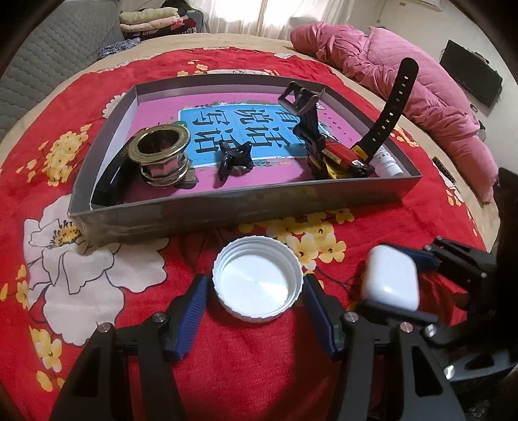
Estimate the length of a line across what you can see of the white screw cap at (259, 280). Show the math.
True span ≈ 4.9 cm
Edge pixels: (228, 244), (285, 311)
Apparent span = √((285 − 228)² + (311 − 244)²) = 88 px
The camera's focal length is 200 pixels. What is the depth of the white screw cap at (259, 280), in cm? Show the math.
Depth = focal length × true span / apparent span = 200 × 4.9 / 88 = 11.1 cm
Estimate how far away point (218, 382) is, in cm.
7.7
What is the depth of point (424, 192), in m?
0.20
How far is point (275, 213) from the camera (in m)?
0.13
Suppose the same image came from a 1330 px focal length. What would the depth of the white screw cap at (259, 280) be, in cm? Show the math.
Depth = focal length × true span / apparent span = 1330 × 4.9 / 88 = 74.1 cm
